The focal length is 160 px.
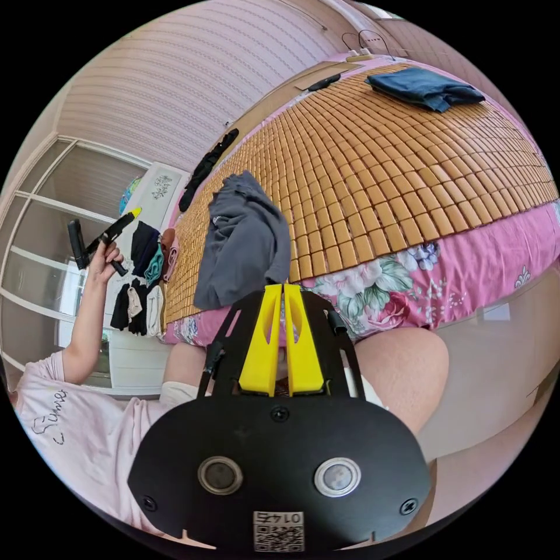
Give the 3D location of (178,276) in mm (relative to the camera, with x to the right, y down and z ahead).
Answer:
(-506, -53, 723)

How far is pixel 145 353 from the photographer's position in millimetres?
1041

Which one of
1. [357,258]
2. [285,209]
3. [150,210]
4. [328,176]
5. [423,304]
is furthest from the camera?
[150,210]

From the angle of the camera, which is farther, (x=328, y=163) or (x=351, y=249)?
(x=328, y=163)

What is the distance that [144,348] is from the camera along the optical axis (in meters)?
1.051

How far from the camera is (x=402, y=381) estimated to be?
0.394ft

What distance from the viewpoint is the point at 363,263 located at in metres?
0.204

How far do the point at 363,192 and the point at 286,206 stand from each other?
6.20 inches

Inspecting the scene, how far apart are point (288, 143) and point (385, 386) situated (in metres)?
0.595

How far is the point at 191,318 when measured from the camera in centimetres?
52.9

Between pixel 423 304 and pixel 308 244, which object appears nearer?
pixel 423 304

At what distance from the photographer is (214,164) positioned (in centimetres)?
89.5

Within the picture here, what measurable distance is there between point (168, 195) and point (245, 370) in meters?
2.015

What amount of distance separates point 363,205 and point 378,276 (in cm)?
11.1

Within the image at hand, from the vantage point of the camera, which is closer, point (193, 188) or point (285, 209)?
point (285, 209)

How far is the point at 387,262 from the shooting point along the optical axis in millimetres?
186

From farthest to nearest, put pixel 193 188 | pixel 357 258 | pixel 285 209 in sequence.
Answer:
pixel 193 188 → pixel 285 209 → pixel 357 258

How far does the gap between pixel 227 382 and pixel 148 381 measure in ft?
5.322

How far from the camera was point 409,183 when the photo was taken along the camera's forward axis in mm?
166

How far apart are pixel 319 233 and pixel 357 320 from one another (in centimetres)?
14.8

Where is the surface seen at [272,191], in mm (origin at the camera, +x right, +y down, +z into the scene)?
(-21, -239, 368)

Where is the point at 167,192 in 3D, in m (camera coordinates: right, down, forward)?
(-1.218, -1.007, 1.337)

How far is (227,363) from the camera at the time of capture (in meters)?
0.065
